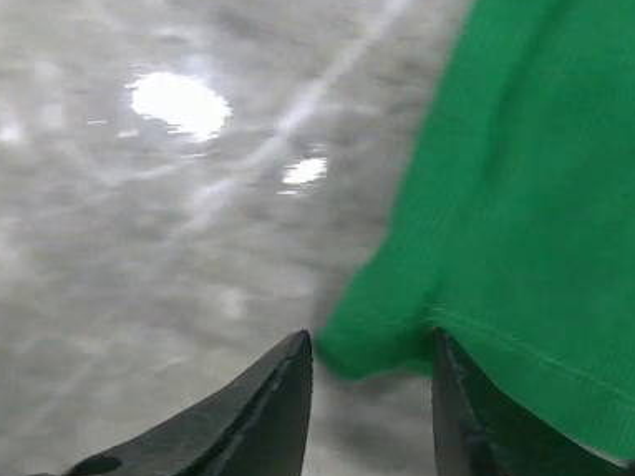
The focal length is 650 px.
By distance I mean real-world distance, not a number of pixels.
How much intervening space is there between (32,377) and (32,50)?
3.28 inches

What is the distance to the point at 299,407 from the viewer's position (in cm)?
13.2

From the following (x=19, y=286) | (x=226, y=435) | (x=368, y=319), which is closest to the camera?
(x=226, y=435)

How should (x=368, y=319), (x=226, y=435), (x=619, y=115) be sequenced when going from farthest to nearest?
(x=368, y=319) > (x=619, y=115) > (x=226, y=435)

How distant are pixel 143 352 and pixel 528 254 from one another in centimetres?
9.9

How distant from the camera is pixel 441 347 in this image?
0.436 feet

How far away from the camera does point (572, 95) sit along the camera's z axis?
5.14 inches

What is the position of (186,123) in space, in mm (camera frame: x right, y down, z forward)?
(-29, -25, 151)

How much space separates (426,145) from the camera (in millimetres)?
139

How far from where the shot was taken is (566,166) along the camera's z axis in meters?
0.135

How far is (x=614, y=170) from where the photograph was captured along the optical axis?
132 millimetres

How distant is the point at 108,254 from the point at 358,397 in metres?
0.070

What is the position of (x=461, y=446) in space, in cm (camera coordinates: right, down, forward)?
(1.9, 2.8, 8.5)

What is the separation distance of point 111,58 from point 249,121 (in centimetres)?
3.3

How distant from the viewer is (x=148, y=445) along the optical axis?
8.7 centimetres

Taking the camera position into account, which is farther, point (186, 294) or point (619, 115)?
point (186, 294)

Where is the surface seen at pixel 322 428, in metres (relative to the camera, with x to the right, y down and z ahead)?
(0.001, 0.049, 0.166)

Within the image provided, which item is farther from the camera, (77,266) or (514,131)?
(77,266)

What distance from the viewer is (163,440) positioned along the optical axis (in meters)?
0.089

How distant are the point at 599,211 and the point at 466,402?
62 millimetres

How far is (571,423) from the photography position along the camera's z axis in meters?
0.149

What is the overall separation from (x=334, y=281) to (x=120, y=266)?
53 mm
